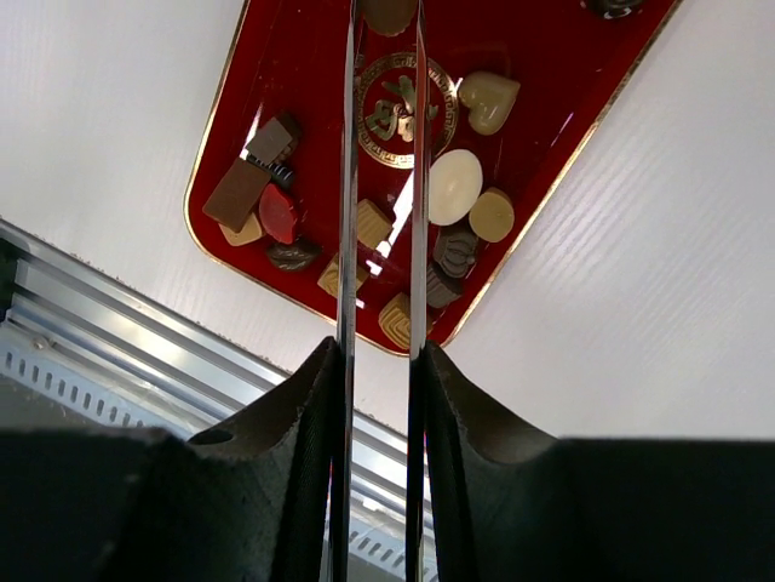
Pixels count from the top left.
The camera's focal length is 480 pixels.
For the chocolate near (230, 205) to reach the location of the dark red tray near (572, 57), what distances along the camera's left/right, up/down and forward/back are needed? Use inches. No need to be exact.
7 inches to the right, then 2 inches up, then 1 inch back
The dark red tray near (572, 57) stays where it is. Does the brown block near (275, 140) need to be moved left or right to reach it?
right
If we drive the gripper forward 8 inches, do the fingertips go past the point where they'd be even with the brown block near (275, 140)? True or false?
true
